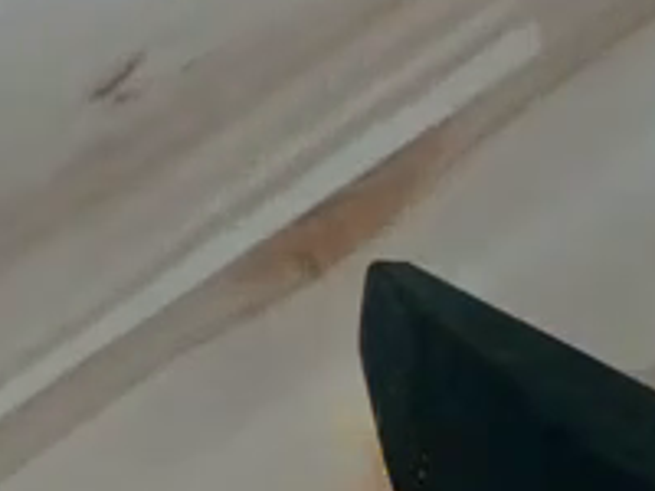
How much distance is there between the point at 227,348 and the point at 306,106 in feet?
0.192

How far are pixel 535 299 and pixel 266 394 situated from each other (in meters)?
0.076

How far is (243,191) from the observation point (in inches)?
9.58

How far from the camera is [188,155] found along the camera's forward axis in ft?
0.771

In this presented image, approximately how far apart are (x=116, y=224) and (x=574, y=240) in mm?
124

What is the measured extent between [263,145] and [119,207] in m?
0.037

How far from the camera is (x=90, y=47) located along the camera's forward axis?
219 mm

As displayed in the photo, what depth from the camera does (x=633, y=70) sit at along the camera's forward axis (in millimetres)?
291

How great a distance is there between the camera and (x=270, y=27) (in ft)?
0.782

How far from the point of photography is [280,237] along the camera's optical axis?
0.250 meters

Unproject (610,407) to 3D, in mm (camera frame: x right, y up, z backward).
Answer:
(19, -11, -82)

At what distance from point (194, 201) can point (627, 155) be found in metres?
0.120

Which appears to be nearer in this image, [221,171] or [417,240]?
[221,171]

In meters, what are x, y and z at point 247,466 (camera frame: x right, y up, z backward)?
(-0.020, -0.052, -0.258)

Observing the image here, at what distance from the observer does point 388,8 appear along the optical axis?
9.94 inches

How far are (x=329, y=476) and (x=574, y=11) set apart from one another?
5.09 inches

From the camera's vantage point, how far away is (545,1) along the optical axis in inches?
10.79

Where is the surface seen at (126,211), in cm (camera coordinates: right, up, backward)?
(-4.4, 0.7, -23.0)

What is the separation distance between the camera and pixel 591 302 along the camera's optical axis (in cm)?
29.9
